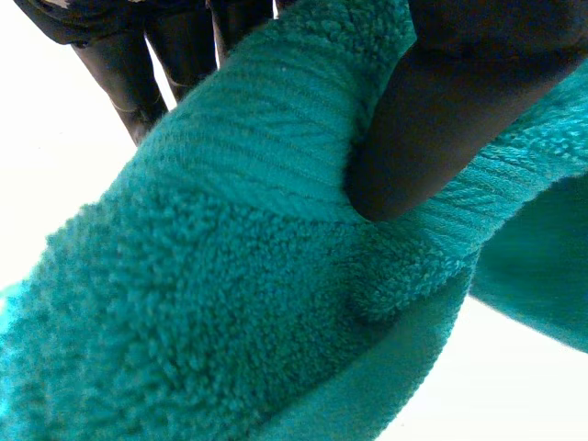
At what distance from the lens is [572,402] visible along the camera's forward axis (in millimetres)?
587

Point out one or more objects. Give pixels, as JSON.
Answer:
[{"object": "towel", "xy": [230, 302]}]

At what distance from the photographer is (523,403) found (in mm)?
643

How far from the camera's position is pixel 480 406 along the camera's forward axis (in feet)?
2.248
